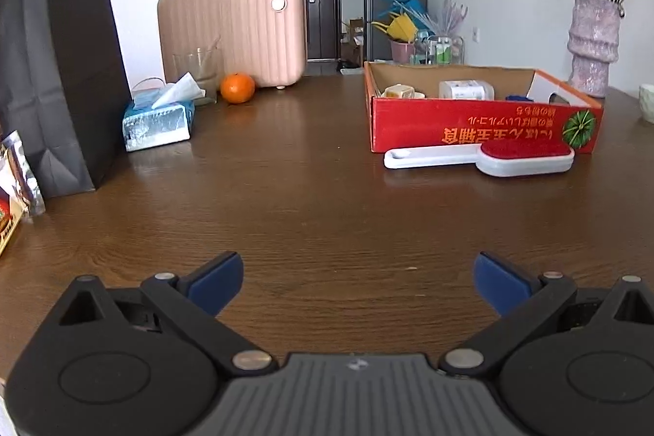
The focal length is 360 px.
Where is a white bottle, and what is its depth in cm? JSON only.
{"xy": [467, 89], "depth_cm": 55.4}
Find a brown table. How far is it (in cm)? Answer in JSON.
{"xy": [338, 209], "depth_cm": 33.1}
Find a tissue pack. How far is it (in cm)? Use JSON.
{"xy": [158, 122], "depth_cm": 45.0}
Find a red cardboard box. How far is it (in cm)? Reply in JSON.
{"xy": [484, 129], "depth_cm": 41.8}
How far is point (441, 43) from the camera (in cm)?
202.4
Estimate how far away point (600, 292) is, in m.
0.079
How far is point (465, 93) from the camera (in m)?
0.551
